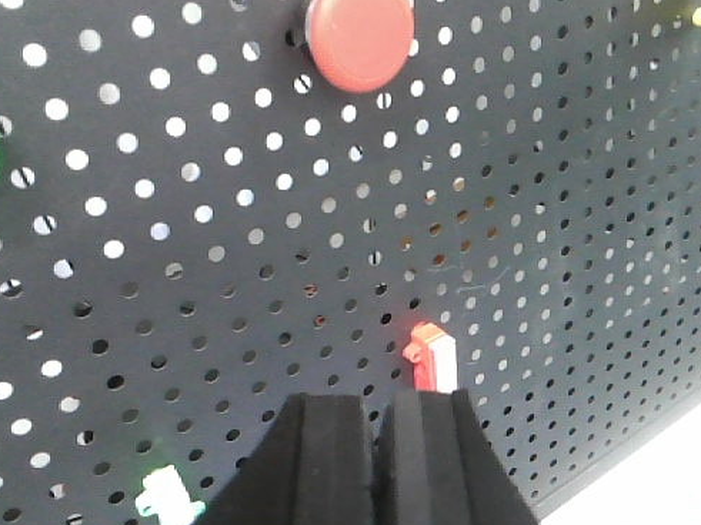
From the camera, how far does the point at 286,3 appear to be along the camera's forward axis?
9.17 inches

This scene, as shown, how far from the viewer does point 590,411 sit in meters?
0.41

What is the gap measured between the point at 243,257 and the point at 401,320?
0.277 feet

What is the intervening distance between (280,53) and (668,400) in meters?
0.36

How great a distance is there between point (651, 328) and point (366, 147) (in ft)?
0.80

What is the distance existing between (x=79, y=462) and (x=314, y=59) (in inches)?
6.37

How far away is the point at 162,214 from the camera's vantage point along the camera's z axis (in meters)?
0.23

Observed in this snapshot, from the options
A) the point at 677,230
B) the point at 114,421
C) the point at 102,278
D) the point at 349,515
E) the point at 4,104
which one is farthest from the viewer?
the point at 677,230

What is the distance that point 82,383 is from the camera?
24.2cm

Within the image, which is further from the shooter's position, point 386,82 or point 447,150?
point 447,150

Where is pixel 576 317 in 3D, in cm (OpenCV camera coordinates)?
(12.1, 3.0, 37.2)

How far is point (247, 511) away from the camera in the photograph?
3.05 inches

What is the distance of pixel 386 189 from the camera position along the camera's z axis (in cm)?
27.7

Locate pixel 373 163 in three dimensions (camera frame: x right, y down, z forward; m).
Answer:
(0.009, -0.038, 0.269)

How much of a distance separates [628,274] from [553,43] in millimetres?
149

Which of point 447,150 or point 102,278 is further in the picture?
point 447,150

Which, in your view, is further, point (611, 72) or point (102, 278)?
point (611, 72)

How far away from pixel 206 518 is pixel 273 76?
0.18 metres

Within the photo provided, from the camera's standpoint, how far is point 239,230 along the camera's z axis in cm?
25.1

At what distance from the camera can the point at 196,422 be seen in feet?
0.89

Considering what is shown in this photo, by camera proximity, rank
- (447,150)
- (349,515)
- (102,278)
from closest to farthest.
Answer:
1. (349,515)
2. (102,278)
3. (447,150)

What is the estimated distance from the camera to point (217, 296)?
0.838ft

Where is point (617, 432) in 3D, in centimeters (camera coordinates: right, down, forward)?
(16.9, 10.8, 43.8)
